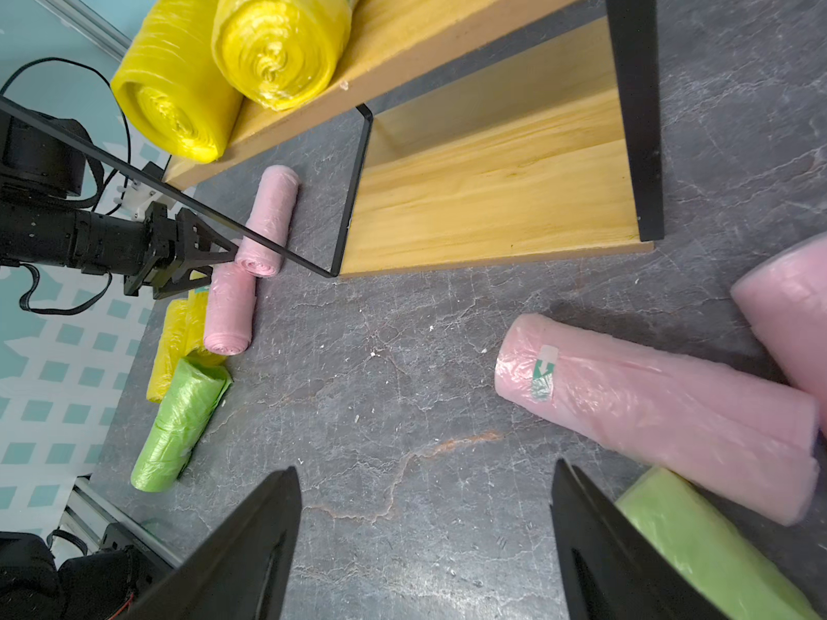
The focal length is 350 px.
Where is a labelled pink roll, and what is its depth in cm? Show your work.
Location: (725, 427)
Edges: (640, 460), (685, 356)
Apparent size = sqrt((685 - 640)^2 + (460 - 356)^2) = 113 px
Actual size: about 5.0 cm
Depth = focal length * actual size / apparent size = 350 * 5.0 / 113 = 15.5 cm
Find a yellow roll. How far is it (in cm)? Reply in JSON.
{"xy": [178, 99], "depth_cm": 16.7}
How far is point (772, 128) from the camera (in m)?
0.21
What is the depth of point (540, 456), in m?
0.22
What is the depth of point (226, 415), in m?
0.42
